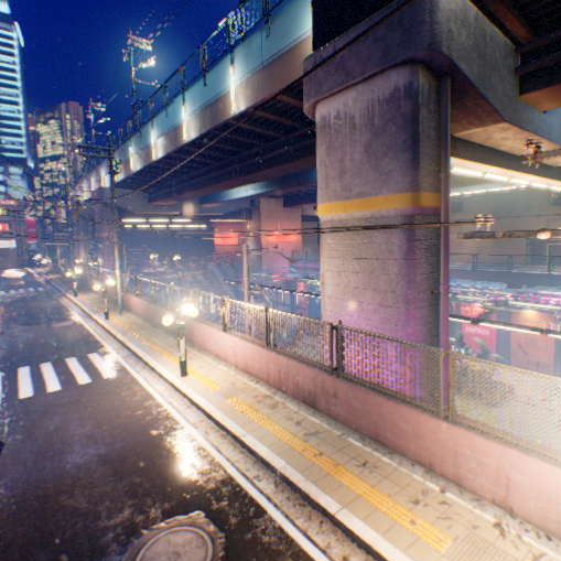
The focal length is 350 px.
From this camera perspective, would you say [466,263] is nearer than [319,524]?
No

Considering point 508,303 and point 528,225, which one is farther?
point 528,225

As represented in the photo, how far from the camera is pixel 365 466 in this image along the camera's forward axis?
21.5 feet

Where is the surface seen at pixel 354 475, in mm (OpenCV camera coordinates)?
(1291, 3380, 6317)

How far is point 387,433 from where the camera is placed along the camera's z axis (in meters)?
6.99

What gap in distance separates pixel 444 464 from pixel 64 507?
6434 mm

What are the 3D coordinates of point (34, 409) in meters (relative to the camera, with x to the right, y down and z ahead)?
(-6.59, 3.43, 9.67)

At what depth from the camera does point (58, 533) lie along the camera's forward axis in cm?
559

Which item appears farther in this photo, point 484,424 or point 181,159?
point 181,159

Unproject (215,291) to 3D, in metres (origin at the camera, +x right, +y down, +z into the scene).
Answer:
(-7.57, 1.16, 41.30)

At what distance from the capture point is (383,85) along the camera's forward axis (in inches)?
314

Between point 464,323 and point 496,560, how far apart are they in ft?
87.6

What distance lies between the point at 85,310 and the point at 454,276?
27.4m

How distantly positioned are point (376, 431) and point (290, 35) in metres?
11.9

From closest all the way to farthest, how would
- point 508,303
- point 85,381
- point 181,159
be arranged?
point 85,381, point 508,303, point 181,159

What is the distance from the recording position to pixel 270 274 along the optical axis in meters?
31.3

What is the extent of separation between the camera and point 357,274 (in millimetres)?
9266

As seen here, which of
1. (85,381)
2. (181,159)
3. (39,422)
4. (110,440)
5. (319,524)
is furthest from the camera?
(181,159)

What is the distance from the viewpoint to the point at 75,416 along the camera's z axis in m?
9.23

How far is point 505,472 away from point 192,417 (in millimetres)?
6614

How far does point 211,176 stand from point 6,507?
2015cm

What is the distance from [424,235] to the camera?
8.21 m

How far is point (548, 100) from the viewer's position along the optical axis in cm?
979
